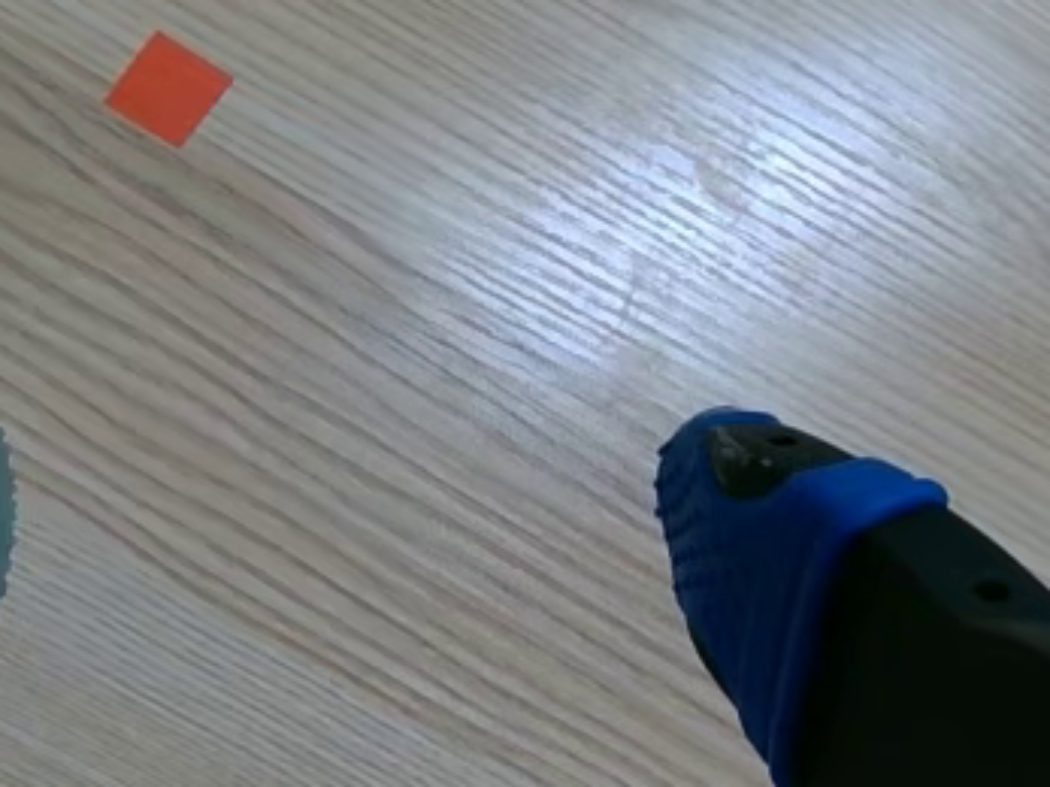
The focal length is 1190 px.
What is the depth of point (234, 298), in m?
0.250
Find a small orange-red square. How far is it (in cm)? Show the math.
Pixel: (167, 89)
Opposite edges: (143, 129), (192, 53)
Size in pixels = sqrt((192 - 143)^2 + (129 - 53)^2) = 90 px
True size ≈ 2.0 cm
Distance = focal length * true size / size in pixels = 1190 * 2.0 / 90 = 26.4 cm
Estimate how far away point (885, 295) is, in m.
0.271
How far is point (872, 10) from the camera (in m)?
0.285
